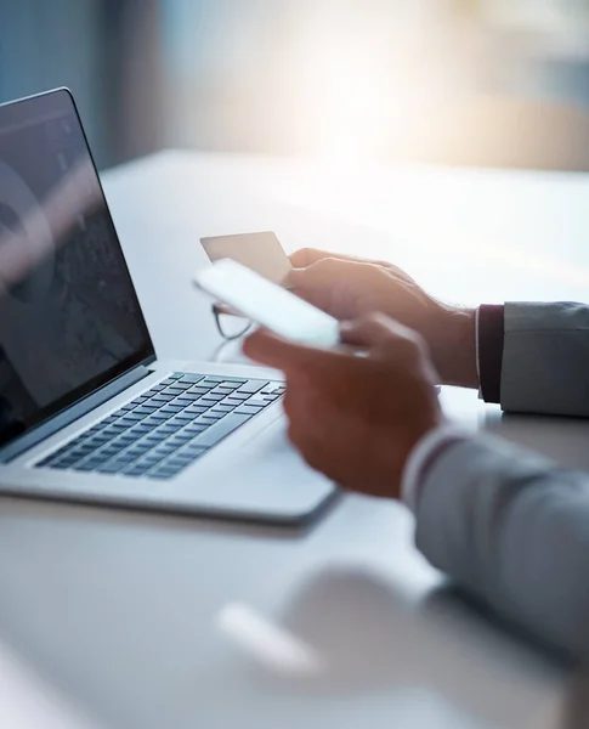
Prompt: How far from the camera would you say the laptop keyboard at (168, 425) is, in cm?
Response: 143 centimeters

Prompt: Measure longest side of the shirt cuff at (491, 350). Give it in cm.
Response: 9 centimeters

